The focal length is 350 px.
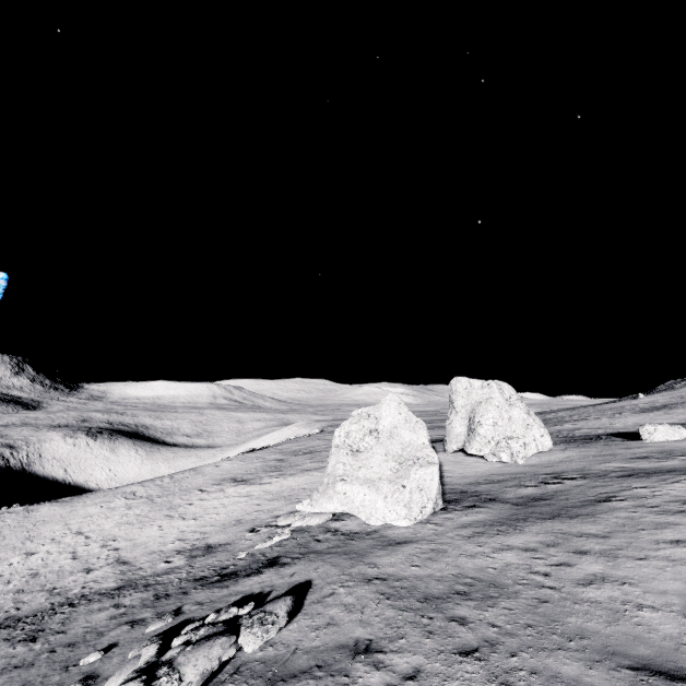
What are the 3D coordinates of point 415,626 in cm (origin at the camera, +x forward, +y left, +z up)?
(829, -174, -685)

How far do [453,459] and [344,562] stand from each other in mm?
16711

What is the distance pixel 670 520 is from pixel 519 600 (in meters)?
6.68

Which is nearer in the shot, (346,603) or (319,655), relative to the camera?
(319,655)

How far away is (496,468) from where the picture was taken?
76.1ft

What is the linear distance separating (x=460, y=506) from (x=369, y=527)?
4376mm

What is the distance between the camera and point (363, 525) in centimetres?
1614

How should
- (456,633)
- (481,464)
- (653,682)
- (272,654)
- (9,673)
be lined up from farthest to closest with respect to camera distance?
(481,464) → (9,673) → (272,654) → (456,633) → (653,682)

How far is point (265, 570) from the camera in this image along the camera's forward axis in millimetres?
13875

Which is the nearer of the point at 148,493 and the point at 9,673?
the point at 9,673

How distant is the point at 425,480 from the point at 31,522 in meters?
38.1

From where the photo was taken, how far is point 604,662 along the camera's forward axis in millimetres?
6569

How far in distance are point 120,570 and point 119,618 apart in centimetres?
749

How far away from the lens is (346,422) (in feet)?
68.3

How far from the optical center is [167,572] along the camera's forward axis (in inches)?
672

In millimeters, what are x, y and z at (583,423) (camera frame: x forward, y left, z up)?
(39620, -27394, -9470)

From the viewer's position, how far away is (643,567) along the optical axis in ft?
30.4

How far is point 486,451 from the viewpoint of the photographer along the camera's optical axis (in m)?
24.7

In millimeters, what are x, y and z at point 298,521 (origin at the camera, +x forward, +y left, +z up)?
(18434, 2331, -9622)

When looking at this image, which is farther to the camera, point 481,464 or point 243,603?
point 481,464

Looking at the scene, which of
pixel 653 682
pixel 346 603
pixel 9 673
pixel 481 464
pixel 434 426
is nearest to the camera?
pixel 653 682

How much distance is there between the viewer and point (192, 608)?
40.3 ft

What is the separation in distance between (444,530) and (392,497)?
2590mm
